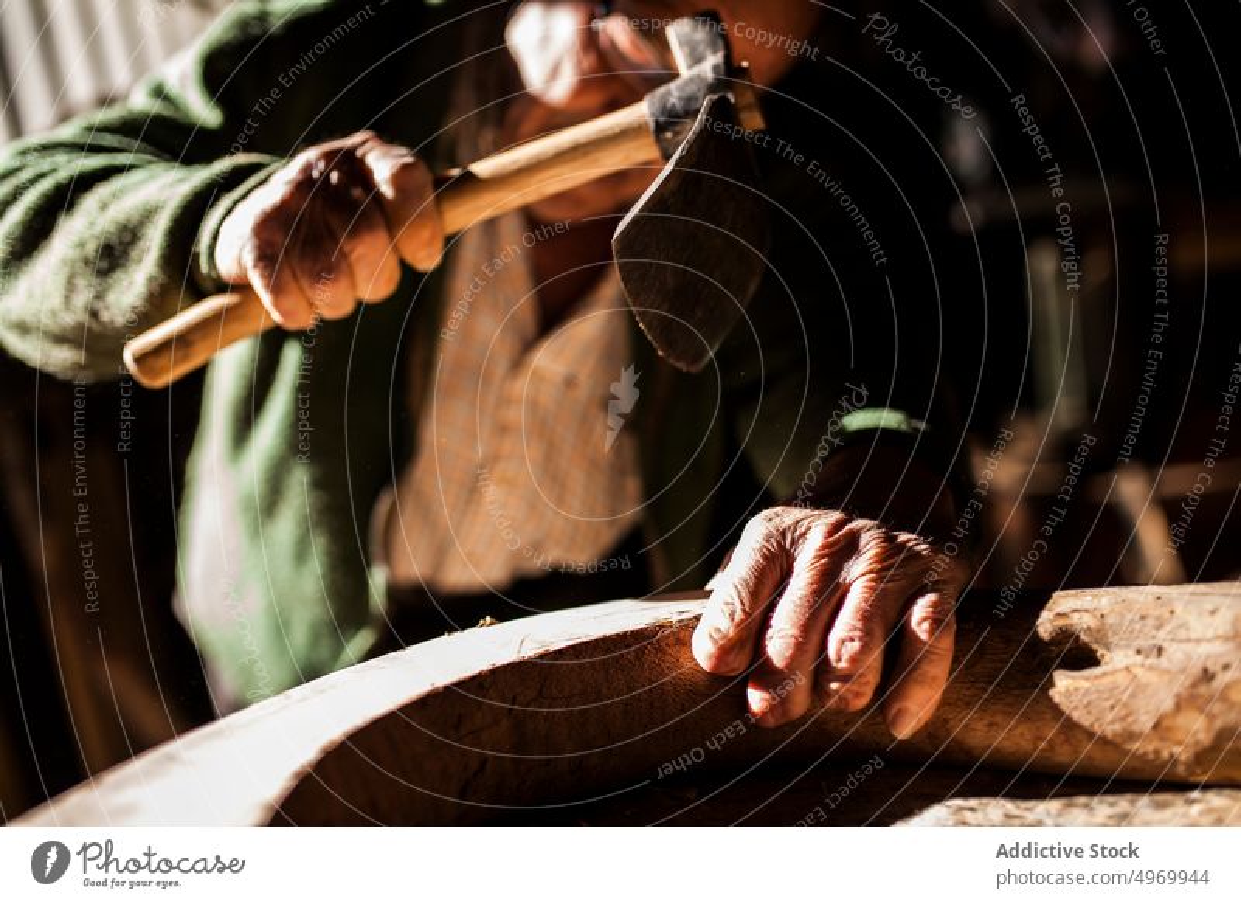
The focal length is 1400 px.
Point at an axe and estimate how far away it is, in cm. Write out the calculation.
Position in the image: (650, 245)
Edge pixels: (124, 357), (753, 162)
Size in the image = sqrt((753 - 124)^2 + (357 - 162)^2) = 659 px
True size ≈ 31.7 cm
Distance = focal length * true size / size in the image = 1400 * 31.7 / 659 = 67.3 cm
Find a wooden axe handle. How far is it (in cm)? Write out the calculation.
Position in the image: (455, 213)
Edge pixels: (129, 366), (646, 120)
Size in the image = sqrt((646 - 129)^2 + (366 - 120)^2) = 573 px
True size ≈ 27.5 cm
Distance = focal length * true size / size in the image = 1400 * 27.5 / 573 = 67.2 cm
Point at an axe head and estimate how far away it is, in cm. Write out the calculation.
Position in the image: (695, 210)
Edge pixels: (686, 368), (708, 14)
Size in the image = sqrt((708 - 686)^2 + (368 - 14)^2) = 355 px
True size ≈ 17.5 cm
Distance = focal length * true size / size in the image = 1400 * 17.5 / 355 = 69.0 cm
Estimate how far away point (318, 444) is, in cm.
79.6
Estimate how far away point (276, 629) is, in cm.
82.2
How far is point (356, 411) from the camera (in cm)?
80.3
